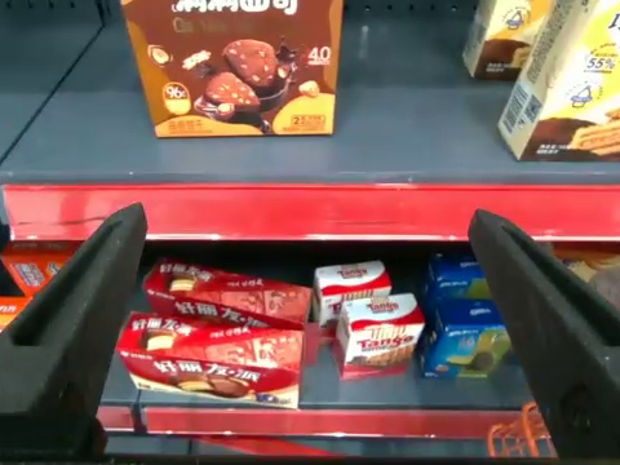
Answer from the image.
Q: distance camera the red shelf lip located at 348,211
Report lengths in centimeters.
A: 29.3
Q: Is the surface at 367,278 further back in the scene than the brown biscuit box located at 234,65?
A: yes
Q: Who is nearer to the camera, the surface at 580,447 or the surface at 336,190?
A: surface at 580,447
Q: Say how much deeper the surface at 407,404 sits than the surface at 576,393. Report lengths in centimeters.
A: 51.1
Q: Need depth of the surface at 386,93 from the camera. Report lengths in centimeters.
A: 36.5
Q: I need the actual distance from the surface at 500,412 to the brown biscuit box located at 234,65, not the on-screen one. Report lengths in centimeters.
A: 57.2
